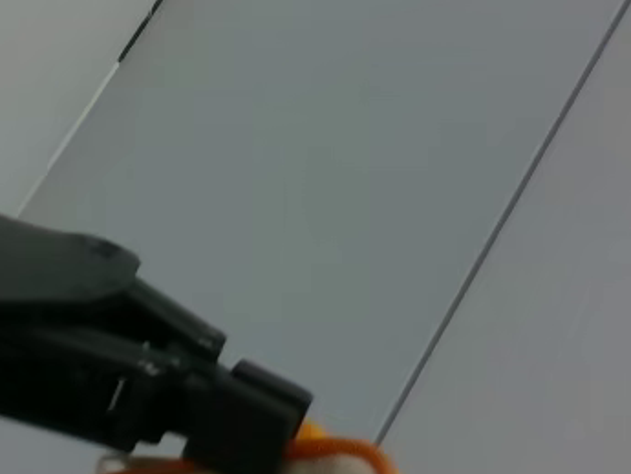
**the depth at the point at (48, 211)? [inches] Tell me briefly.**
Looks like 34.2 in.

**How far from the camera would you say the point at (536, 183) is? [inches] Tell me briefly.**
Estimated at 25.3 in.

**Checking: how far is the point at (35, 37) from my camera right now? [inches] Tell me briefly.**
33.4 in, roughly.

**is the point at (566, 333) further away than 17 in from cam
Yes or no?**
Yes

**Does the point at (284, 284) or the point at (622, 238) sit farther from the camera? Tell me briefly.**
The point at (284, 284) is the more distant one.

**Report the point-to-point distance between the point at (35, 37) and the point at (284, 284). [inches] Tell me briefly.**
Around 12.0 in.

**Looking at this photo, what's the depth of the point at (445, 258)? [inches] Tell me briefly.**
25.5 in.

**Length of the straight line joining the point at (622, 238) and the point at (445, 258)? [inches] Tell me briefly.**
About 4.0 in.

